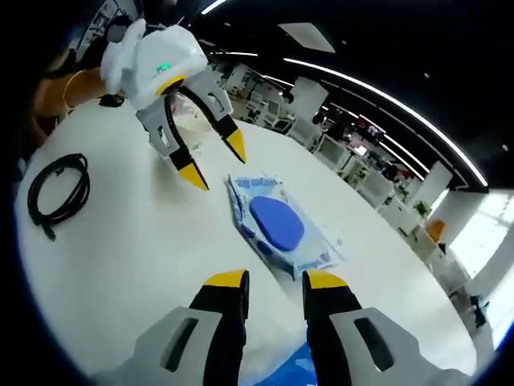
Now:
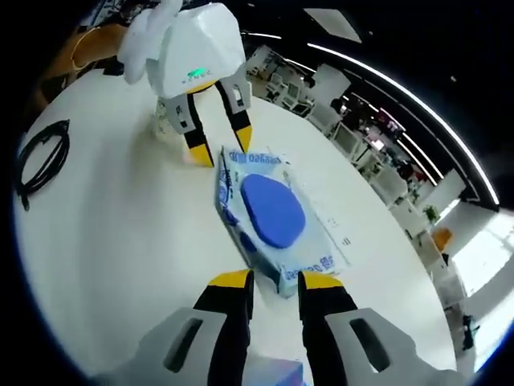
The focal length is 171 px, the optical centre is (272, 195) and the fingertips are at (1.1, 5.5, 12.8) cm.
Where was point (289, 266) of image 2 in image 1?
[297, 262]
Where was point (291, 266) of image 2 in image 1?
[299, 262]
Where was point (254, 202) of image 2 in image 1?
[262, 218]
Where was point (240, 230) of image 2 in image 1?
[257, 240]
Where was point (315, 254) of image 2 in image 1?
[315, 252]
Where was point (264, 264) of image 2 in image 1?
[280, 262]
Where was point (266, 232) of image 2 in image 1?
[275, 239]
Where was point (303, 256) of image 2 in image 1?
[306, 254]
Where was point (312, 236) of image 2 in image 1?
[311, 240]
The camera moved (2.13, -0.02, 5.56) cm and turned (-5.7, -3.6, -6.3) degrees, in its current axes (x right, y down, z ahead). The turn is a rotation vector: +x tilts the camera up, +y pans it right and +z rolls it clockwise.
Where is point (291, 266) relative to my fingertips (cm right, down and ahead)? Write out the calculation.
Match in image 1: (299, 262)
Lens distortion: small
Without the rotation = (299, 262) rotated by (5.7, 3.6, 6.3) degrees = (303, 247)
Parallax in y = 247 - 266 = -19 px
Pixels from centre = 247 - 195 = 52 px
Depth = (focal length * move down - pixels from centre * move ahead) / parallax = (171 * (-0.02) - 52 * 5.56) / (-19) = (-3.42 - 289.12) / (-19) = -292.54 / (-19) = 15.4 cm
Right of the camera ≈ 1.8 cm
Down from the camera ≈ 6.8 cm
Offset = (right, down, depth) - fingertips = (1.8, 6.8, 15.4) - (1.1, 5.5, 12.8) = (0.7, 1.3, 2.6) cm
Between the fingers? no
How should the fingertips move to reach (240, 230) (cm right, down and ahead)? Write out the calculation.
Match in image 1: (257, 240)
Lens distortion: small
Without the rotation = (257, 240) rotated by (5.7, 3.6, 6.3) degrees = (264, 221)
Parallax in x = 264 - 240 = 24 px
Pixels from centre = 264 - 272 = -8 px
Depth = (focal length * move right - pixels from centre * move ahead) / parallax = (171 * 2.13 - (-8) * 5.56) / 24 = (364.23 - (-44.48)) / 24 = 408.71 / 24 = 17.0 cm
Right of the camera = (x - centre x) * depth / focal length = (240 - 272) * 17.0 / 171 = -3.2 cm
Down from the camera = (y - centre y) * depth / focal length = (230 - 195) * 17.0 / 171 = 3.5 cm
Offset = (right, down, depth) - fingertips = (-3.2, 3.5, 17.0) - (1.1, 5.5, 12.8) = (-4.3, -2.0, 4.2) cm
Between the fingers? no
